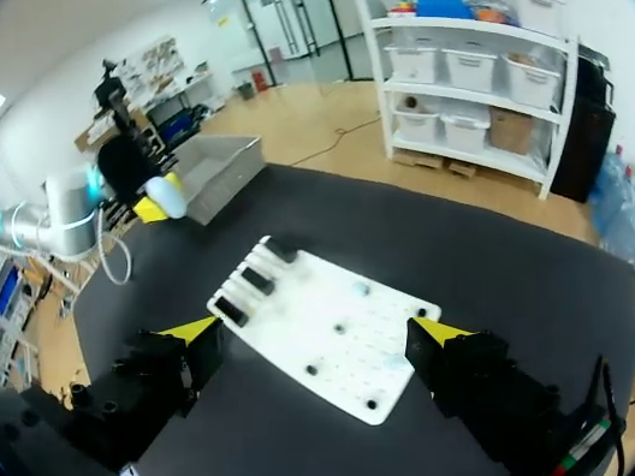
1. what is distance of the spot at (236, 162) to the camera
518 mm
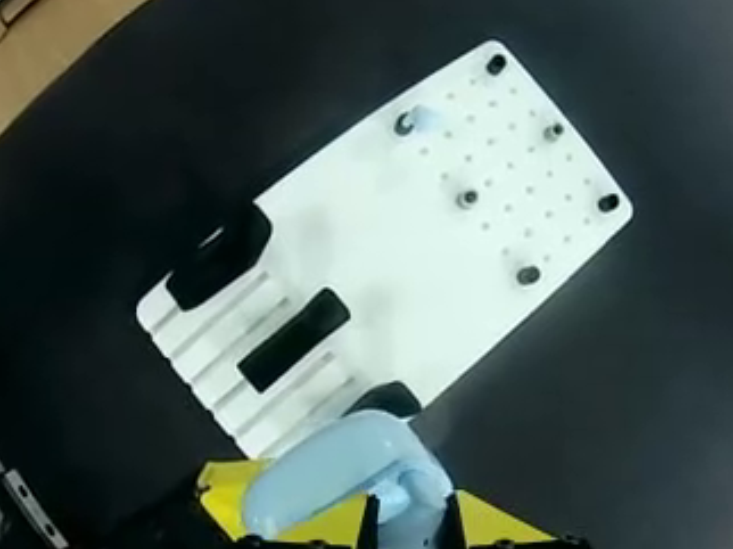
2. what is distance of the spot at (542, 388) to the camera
288 mm
